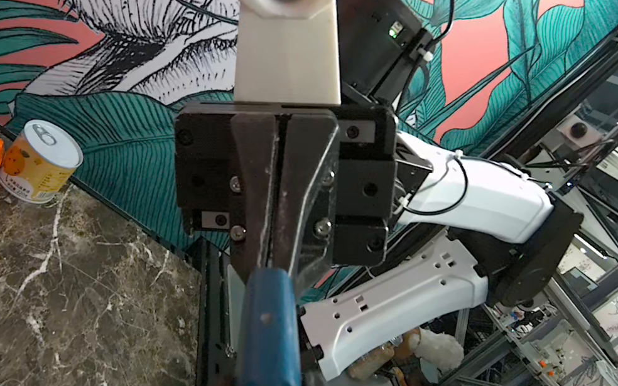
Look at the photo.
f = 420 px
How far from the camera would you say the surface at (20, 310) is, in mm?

389

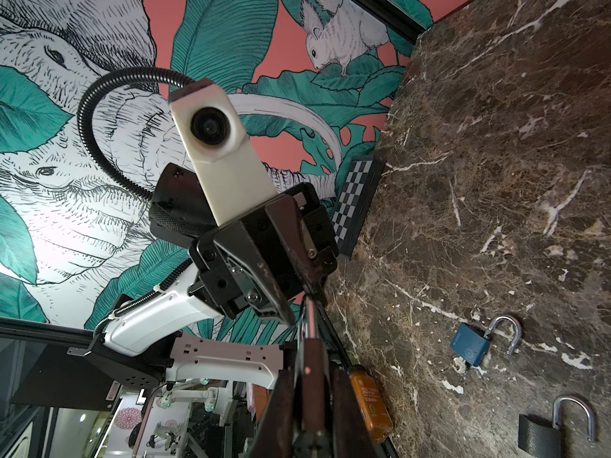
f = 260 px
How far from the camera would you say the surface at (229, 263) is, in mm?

168

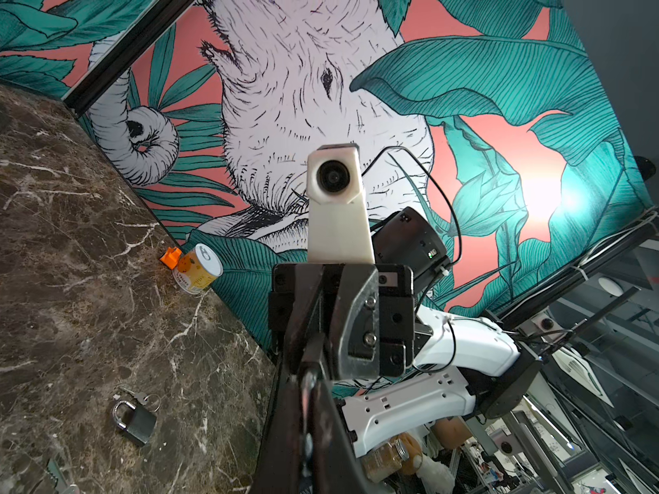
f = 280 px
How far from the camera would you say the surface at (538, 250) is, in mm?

741

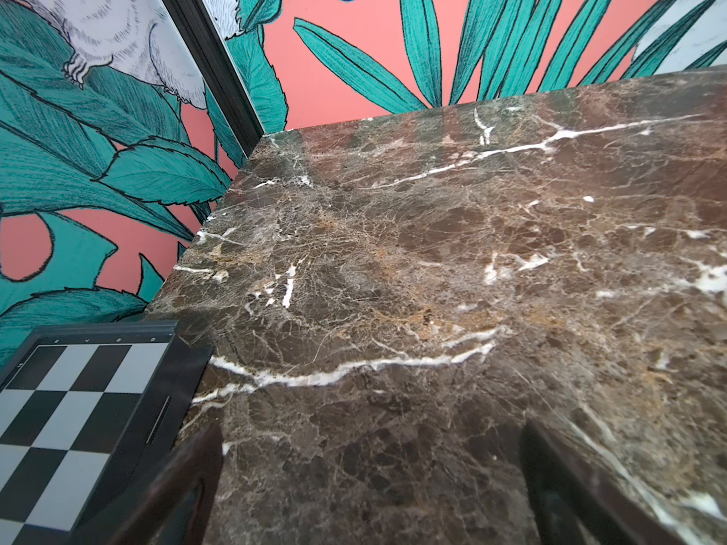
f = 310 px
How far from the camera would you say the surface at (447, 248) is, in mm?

228

